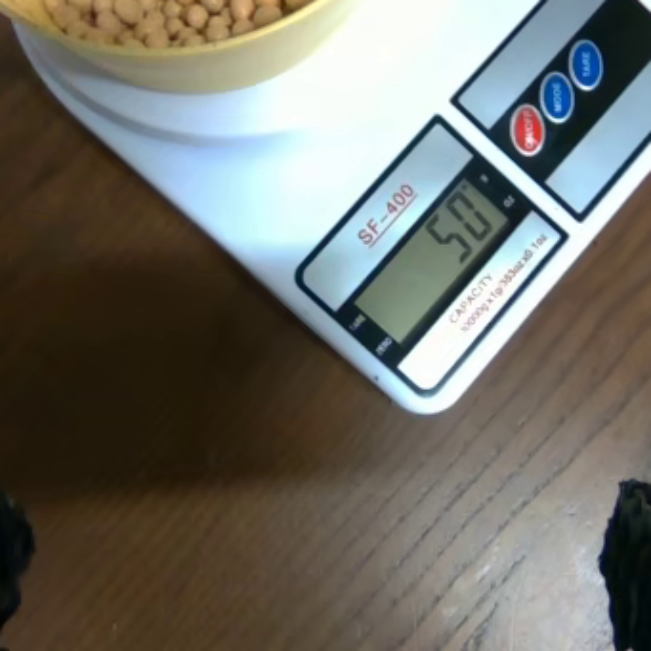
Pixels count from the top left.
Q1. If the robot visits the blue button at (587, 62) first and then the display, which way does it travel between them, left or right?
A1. left

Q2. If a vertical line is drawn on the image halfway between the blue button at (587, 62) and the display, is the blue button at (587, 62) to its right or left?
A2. right

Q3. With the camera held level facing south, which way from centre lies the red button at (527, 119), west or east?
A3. west

